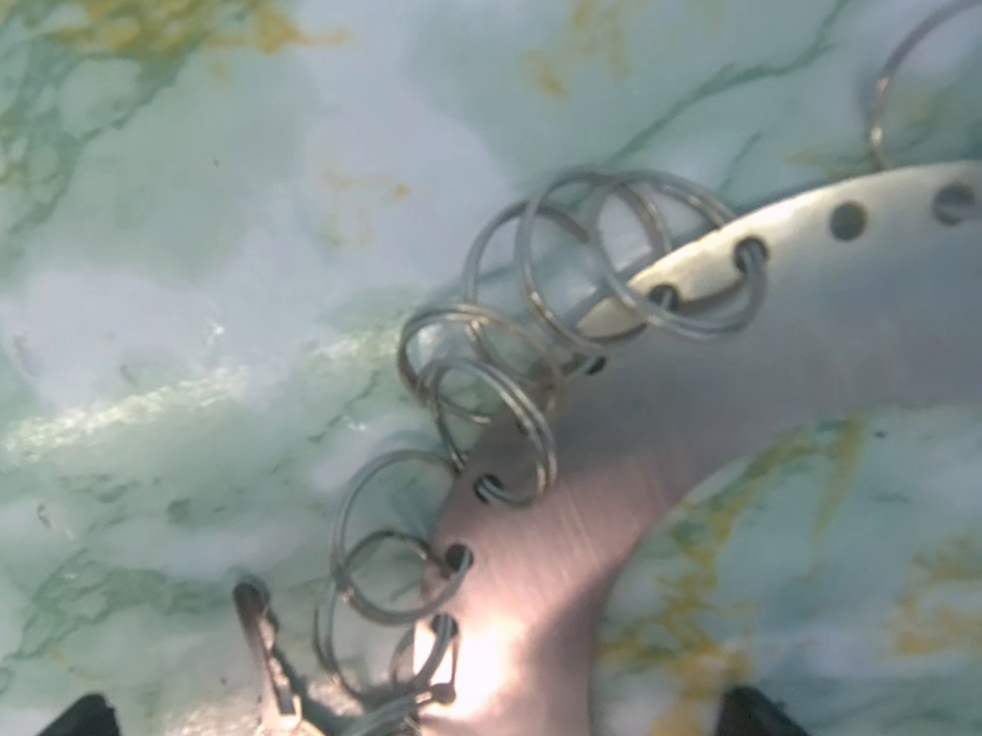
Is the horizontal gap from the disc seen at (823,316) to the left edge bigger than half the image width? Answer: Yes.
Which way, right or left, should a helper shove the disc seen at (823,316), as seen by the camera, so the gap between it and the gripper shrinks? Answer: Left.
